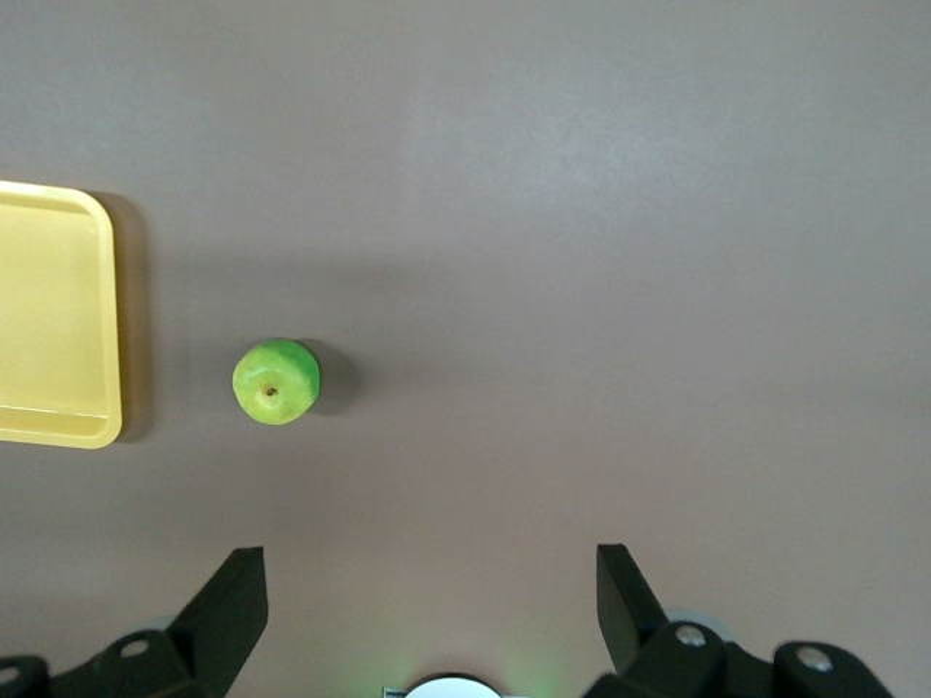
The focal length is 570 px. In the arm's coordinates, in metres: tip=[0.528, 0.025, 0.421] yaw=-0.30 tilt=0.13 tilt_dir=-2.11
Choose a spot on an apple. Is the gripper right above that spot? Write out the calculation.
Apple: pixel (277, 378)
Going straight down, the gripper lands at: (466, 309)
Error right in the picture ≈ -0.175 m
Error up in the picture ≈ -0.052 m
Picture right, in the arm's axes = (cos(yaw), sin(yaw)) = (cos(-0.30), sin(-0.30)) = (0.955, -0.296)
Picture up, in the arm's axes = (-sin(yaw), cos(yaw)) = (0.296, 0.955)
Move = error right * picture right + error up * picture up = -0.175 * (0.955, -0.296) + (-0.052) * (0.296, 0.955) = (-0.183, 0.002) m
Target = tip + move = (0.528, 0.025) + (-0.183, 0.002) = (0.345, 0.027) m
Length of the move = sqrt((-0.183)^2 + 0.002^2) = 0.183 m
Lined up (within 0.02 m)? 0.183 >= 0.02, so no
